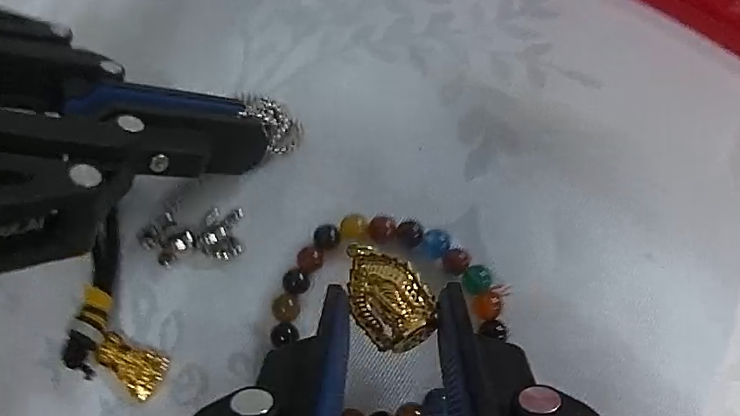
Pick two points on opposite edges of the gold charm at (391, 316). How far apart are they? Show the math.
Actual size ≈ 2.3 cm
Endpoints: (390, 256), (393, 350)
Apparent size = √((393 - 390)² + (350 - 256)²) = 94 px
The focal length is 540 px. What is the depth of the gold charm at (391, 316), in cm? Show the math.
Distance = focal length × actual size / apparent size = 540 × 2.3 / 94 = 13.2 cm
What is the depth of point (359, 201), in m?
0.16
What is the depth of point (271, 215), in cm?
16.2
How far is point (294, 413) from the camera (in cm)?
8.0
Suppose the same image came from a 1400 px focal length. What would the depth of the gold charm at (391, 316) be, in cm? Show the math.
Distance = focal length × actual size / apparent size = 1400 × 2.3 / 94 = 34.3 cm
